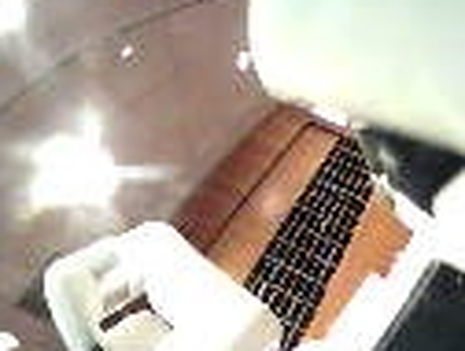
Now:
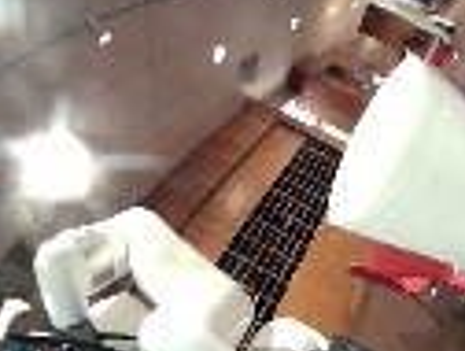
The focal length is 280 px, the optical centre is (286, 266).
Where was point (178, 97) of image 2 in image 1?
[206, 105]
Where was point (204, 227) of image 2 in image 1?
[239, 232]
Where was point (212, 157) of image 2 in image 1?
[245, 161]
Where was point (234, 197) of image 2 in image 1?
[269, 201]
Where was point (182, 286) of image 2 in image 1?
[197, 311]
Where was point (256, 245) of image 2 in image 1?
[293, 249]
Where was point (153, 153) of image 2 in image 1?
[183, 161]
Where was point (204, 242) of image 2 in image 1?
[240, 247]
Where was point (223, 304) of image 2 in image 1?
[244, 331]
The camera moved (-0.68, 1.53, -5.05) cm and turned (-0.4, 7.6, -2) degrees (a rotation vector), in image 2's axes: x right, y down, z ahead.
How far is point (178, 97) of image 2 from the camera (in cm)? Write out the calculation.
In image 1: (206, 105)
Lens distortion: too large to triangulate
Estimated depth ≈ 312.3 cm
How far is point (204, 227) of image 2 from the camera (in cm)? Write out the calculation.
In image 1: (239, 232)
Lens distortion: small
Corrected for the turn = (239, 232) rotated by (0.4, -7.6, 2) degrees = (201, 227)
Shift in x = 201 - 204 = -3 px, too small to triangulate
Estimated depth ≈ 361.6 cm
